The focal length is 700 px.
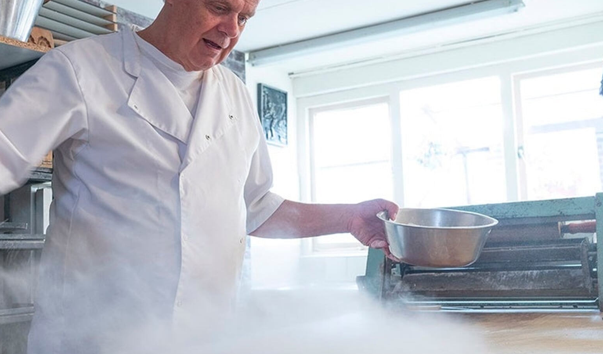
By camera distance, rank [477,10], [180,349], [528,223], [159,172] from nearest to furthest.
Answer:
[180,349], [159,172], [528,223], [477,10]

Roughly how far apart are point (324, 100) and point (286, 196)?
3.04 ft

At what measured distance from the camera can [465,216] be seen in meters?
1.59

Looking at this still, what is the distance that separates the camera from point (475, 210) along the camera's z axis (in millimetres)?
1954

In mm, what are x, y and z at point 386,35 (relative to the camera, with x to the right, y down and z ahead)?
(595, -993, 4881)

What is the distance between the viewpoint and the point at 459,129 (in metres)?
5.45

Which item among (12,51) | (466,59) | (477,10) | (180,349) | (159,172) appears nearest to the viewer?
(180,349)

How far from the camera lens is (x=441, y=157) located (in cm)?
550

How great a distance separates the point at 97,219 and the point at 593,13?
439 cm

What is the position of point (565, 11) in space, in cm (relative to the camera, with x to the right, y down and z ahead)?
(180, -113, 475)

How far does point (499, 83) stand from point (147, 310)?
439cm

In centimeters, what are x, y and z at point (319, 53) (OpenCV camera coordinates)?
(14, -96, 542)

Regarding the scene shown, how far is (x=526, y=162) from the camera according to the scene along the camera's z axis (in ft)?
16.9

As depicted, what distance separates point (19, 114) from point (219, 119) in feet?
1.45

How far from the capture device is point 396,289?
6.22ft

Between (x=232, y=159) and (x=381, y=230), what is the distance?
0.40 m

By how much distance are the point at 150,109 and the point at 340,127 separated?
4.75m

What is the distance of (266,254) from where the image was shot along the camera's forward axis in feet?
18.2

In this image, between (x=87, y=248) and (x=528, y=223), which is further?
(x=528, y=223)

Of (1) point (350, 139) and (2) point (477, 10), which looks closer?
(2) point (477, 10)

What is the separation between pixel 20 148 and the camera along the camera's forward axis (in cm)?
124

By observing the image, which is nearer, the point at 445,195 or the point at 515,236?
the point at 515,236

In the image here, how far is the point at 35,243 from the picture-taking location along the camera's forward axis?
8.64 feet
